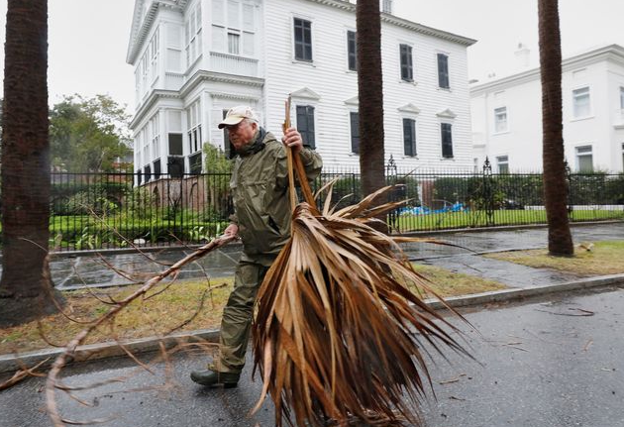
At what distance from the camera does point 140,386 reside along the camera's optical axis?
123 inches

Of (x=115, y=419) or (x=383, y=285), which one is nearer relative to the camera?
(x=383, y=285)

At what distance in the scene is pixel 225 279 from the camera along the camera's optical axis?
678cm

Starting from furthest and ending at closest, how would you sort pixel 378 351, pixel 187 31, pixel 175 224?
pixel 187 31
pixel 175 224
pixel 378 351

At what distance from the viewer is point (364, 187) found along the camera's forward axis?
6.41 metres

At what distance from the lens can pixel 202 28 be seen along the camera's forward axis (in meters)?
16.8

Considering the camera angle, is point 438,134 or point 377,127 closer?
point 377,127

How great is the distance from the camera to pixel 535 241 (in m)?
11.6

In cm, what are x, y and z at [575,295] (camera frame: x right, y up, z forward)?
(383, -119, 609)

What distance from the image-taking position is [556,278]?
266 inches

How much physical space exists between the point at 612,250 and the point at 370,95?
22.9 feet

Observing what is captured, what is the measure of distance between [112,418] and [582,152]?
109 ft

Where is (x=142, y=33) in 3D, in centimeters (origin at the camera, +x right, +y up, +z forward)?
(-987, 1046, 2256)

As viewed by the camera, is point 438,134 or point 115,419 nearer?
point 115,419

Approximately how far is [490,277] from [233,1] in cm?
1633

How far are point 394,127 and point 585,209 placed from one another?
9.67 m

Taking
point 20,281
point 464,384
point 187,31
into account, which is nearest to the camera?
point 464,384

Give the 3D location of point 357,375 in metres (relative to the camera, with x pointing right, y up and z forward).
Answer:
(0.22, -0.81, 2.04)

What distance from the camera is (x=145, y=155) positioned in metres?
23.8

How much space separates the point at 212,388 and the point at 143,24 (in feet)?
77.3

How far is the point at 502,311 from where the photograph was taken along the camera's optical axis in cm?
530

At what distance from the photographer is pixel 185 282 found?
644cm

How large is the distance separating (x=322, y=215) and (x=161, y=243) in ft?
31.6
